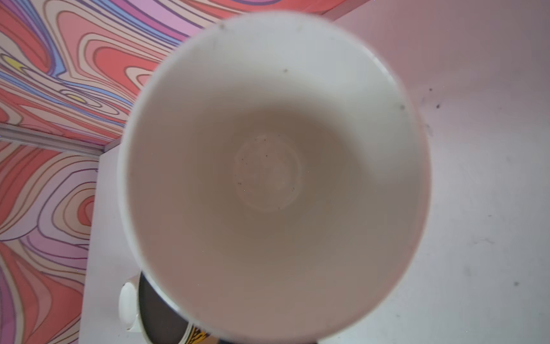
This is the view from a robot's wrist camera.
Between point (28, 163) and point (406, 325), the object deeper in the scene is point (28, 163).
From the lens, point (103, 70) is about 389 mm away.
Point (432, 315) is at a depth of 190 mm.
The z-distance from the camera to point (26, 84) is 405 mm.
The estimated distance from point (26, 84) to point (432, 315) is 729 mm.
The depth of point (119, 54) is 357 mm.
